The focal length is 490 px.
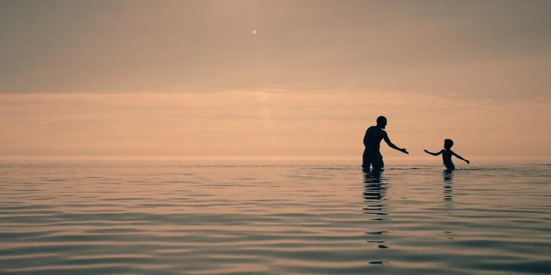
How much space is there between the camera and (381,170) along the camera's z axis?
89.2ft

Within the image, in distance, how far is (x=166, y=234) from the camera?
832 centimetres

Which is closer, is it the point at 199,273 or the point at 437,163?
the point at 199,273

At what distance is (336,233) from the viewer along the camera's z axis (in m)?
8.25

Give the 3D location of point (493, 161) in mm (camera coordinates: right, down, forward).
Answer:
(28266, 3158, 63074)

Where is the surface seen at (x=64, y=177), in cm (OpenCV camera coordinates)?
(-1131, 217, 2608)

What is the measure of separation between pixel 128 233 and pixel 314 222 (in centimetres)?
354

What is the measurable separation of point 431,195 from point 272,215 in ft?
20.7

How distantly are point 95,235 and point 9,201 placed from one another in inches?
298

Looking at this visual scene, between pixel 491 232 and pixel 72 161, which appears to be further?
pixel 72 161

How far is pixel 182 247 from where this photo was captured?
7083 millimetres

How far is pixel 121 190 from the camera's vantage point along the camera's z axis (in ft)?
58.6

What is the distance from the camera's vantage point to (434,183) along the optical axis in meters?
20.0

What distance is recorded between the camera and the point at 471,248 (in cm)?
692

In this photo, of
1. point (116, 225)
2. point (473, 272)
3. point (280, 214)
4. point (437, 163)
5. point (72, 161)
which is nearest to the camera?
point (473, 272)

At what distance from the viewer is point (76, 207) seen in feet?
40.9

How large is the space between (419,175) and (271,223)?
1689cm

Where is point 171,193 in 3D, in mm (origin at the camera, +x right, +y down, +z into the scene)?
(-3515, 1906, 16331)

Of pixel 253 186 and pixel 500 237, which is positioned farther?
pixel 253 186

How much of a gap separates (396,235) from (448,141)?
69.9ft

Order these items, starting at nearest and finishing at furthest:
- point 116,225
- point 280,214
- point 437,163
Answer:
point 116,225
point 280,214
point 437,163

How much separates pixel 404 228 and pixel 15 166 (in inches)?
1801

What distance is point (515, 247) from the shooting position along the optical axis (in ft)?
23.0
